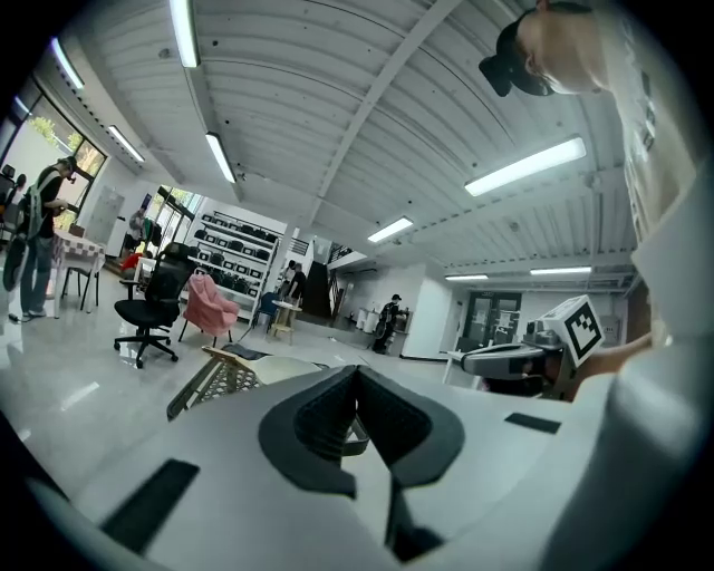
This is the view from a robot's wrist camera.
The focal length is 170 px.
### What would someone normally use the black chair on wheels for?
Sitting at a desk

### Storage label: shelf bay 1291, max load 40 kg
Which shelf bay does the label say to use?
Bay 1291

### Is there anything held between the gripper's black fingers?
No, the gripper doesn't appear to be holding anything.

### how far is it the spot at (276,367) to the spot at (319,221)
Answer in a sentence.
The actual distance between the spot at (276,367) and the spot at (319,221) is close to 13.2 ft.

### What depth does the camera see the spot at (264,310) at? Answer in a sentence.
The camera sees the spot at (264,310) at a depth of 11.0 ft.

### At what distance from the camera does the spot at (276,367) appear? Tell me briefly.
The depth of the spot at (276,367) is 2.2 ft.

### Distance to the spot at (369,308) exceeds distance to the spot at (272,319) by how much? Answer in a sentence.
With the spot at (272,319) set to zero depth, the spot at (369,308) sits at 8.5 ft.

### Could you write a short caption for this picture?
A fisheye view past a gripper's black fingers shows people around a bright, open workspace.

